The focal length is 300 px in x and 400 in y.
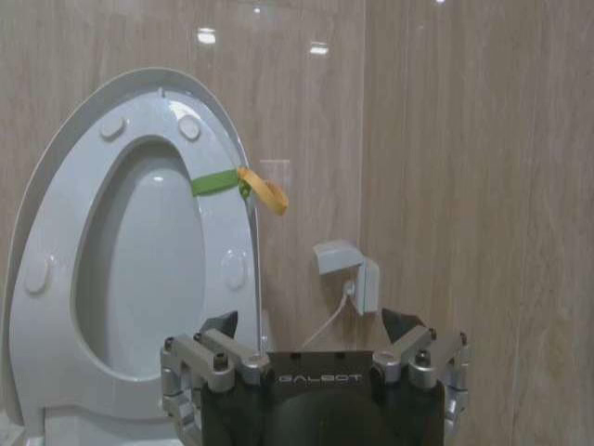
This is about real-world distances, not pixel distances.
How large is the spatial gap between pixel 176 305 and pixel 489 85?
1.787 ft

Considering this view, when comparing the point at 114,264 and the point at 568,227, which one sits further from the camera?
the point at 114,264

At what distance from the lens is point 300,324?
0.818 m

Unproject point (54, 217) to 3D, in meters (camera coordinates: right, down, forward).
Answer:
(-0.393, -0.013, 0.473)

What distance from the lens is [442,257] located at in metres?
0.492

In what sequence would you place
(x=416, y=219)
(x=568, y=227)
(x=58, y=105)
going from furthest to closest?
(x=58, y=105) > (x=416, y=219) > (x=568, y=227)

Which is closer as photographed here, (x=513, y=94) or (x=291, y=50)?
(x=513, y=94)

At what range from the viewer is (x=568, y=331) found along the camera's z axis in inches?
11.28

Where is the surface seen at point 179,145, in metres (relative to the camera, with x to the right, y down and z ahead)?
(-0.211, -0.109, 0.521)

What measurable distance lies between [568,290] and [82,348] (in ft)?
2.009

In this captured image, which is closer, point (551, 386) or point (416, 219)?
point (551, 386)

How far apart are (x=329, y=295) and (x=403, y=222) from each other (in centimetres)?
27.7

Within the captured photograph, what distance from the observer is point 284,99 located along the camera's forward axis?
0.811m

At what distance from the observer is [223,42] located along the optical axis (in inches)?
31.23

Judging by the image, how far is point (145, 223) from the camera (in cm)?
53.5

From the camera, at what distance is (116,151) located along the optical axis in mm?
509

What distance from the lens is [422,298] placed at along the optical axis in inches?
21.49

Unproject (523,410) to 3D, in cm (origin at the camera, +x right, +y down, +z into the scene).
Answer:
(24.9, 15.1, 33.2)

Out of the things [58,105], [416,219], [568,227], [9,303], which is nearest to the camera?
[568,227]

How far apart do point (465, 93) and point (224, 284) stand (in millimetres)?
419

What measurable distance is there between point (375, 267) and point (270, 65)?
19.02 inches

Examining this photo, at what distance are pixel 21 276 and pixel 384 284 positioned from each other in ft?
2.181

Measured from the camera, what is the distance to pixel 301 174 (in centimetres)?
81.4
